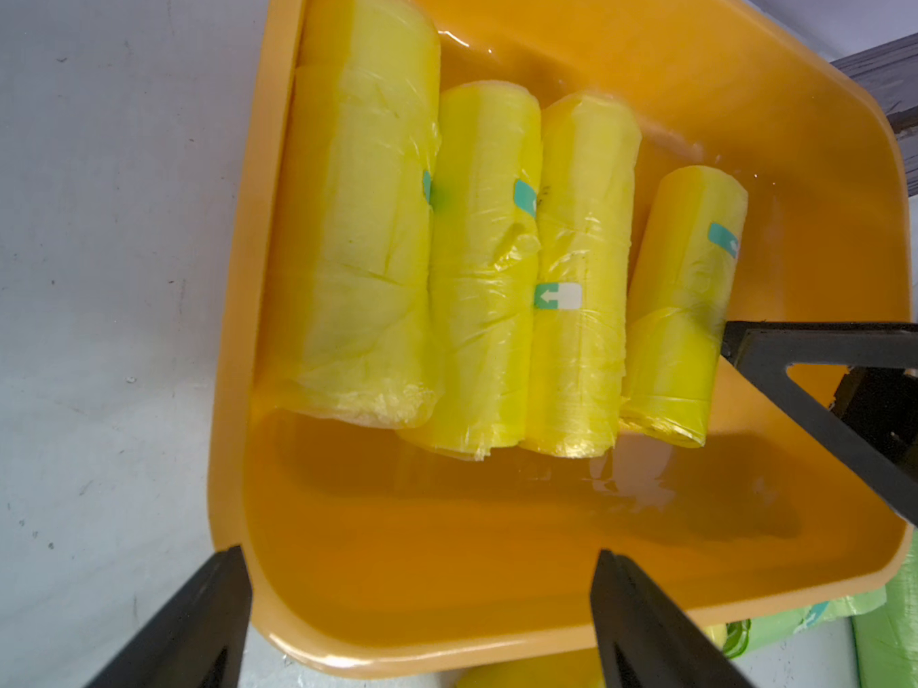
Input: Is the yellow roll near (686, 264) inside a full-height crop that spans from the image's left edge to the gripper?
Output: no
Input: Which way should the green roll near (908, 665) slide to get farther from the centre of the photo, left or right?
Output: right
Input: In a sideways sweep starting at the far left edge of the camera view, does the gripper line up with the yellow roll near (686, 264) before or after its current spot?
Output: after
